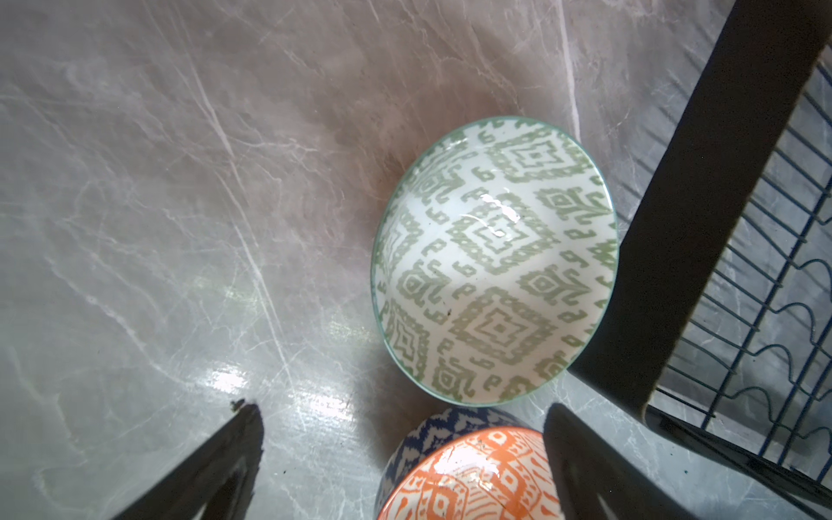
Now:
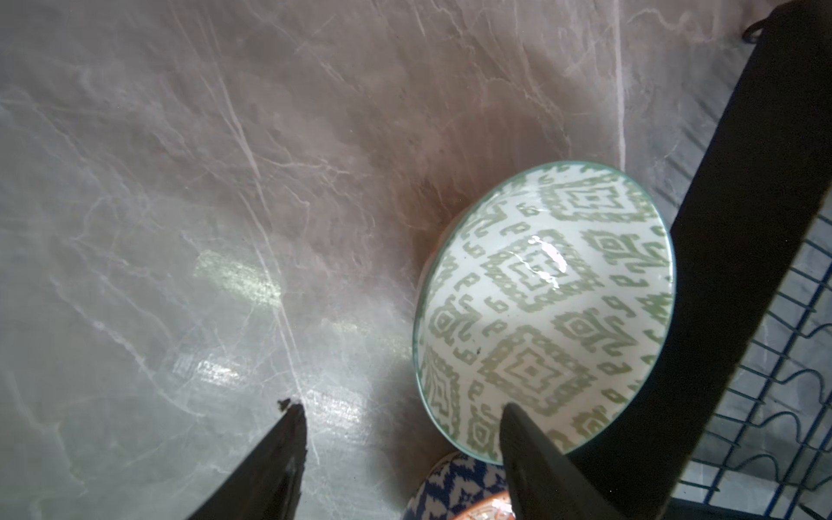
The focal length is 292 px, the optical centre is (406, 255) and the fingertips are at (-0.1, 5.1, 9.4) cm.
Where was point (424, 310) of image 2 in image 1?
[390, 271]
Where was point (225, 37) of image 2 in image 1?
[195, 31]
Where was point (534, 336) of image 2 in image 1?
[502, 296]
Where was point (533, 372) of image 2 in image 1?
[501, 329]
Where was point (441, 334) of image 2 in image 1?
[410, 296]
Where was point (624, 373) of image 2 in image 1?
[581, 319]
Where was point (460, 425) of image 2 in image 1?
[426, 370]
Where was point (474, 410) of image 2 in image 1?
[442, 361]
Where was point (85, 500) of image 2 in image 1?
[85, 469]
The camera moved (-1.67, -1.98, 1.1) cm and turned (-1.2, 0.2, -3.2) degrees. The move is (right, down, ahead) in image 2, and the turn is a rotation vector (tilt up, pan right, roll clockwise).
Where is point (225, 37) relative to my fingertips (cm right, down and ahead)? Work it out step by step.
In image 1: (195, 31)
Lens distortion: small
With the camera's turn undone = (195, 31) rotated by (1.2, -0.2, 3.2) degrees = (203, 9)
Disparity in y = 9 - 37 = -28 px
Pixels from centre = 9 - 255 = -246 px
Depth = (focal length * move down - pixels from centre * move ahead) / disparity = (292 * (-1.98) - (-246) * 1.1) / (-28) = (-578.16 - (-270.6)) / (-28) = -307.56 / (-28) = 11.0 cm
Right of the camera: about -6.8 cm
Down from the camera: about -7.7 cm
Offset = (right, down, depth) - fingertips = (-6.8, -7.7, 11.0) - (-0.1, 5.1, 9.4) = (-6.7, -12.8, 1.6) cm
Between the fingers? no
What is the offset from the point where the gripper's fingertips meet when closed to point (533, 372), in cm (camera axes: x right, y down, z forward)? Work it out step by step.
In image 1: (501, 329)
Lens distortion: small
With the camera's turn undone = (501, 329) rotated by (1.2, -0.2, 3.2) degrees = (495, 328)
Disparity in y = 328 - 372 = -44 px
Pixels from centre = 328 - 255 = 73 px
Depth = (focal length * move down - pixels from centre * move ahead) / disparity = (292 * (-1.98) - 73 * 1.1) / (-44) = (-578.16 - 80.3) / (-44) = -658.46 / (-44) = 15.0 cm
Right of the camera: about 6.6 cm
Down from the camera: about 5.7 cm
Offset = (right, down, depth) - fingertips = (6.6, 5.7, 15.0) - (-0.1, 5.1, 9.4) = (6.7, 0.6, 5.6) cm
Between the fingers? no
